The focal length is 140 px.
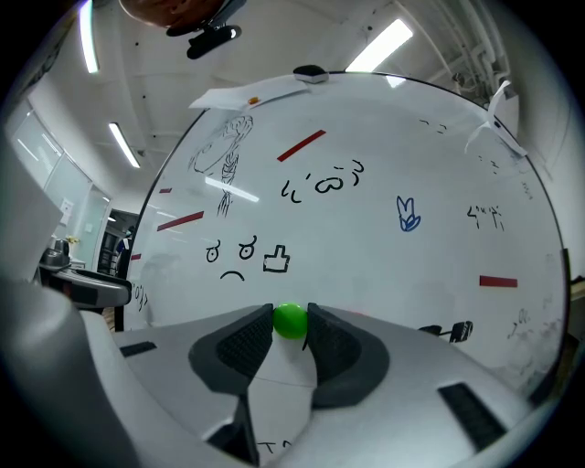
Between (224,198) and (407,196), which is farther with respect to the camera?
(224,198)

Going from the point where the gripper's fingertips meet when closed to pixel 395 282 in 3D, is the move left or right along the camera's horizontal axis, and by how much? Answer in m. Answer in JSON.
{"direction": "right", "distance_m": 0.091}

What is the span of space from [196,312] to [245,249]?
0.096m

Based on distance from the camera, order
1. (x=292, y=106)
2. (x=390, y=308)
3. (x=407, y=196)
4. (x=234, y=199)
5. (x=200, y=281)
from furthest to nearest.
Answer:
(x=292, y=106) → (x=234, y=199) → (x=200, y=281) → (x=407, y=196) → (x=390, y=308)

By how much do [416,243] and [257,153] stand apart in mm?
223

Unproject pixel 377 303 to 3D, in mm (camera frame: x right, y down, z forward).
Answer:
(67, 55, 93)

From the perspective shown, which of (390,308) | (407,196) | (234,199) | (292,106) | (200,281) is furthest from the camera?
(292,106)

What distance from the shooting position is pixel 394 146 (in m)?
0.134

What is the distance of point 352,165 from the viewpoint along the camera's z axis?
13.8 cm

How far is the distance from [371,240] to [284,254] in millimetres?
78

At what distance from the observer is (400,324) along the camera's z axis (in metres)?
0.091

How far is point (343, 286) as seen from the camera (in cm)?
10.4

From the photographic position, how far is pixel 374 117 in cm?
15.9

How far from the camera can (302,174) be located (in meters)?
0.150

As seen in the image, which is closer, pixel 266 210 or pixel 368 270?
pixel 368 270

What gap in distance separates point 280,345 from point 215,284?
0.291 feet

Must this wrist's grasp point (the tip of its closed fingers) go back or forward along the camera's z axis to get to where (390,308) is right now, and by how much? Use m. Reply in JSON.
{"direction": "back", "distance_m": 0.018}

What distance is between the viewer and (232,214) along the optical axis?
0.155m

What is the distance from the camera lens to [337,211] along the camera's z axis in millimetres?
125

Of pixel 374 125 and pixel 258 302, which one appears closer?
pixel 258 302

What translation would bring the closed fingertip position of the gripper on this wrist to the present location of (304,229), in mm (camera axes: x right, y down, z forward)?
(19, -58, 21)

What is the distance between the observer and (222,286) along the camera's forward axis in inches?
5.06

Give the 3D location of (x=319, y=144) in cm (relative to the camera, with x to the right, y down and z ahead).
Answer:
(3.6, -11.7, 15.9)

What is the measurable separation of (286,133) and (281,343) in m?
0.260

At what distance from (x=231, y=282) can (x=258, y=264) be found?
35mm

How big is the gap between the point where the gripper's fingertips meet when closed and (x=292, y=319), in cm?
1.9

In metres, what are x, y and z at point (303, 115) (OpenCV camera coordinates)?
(0.020, -0.205, 0.193)
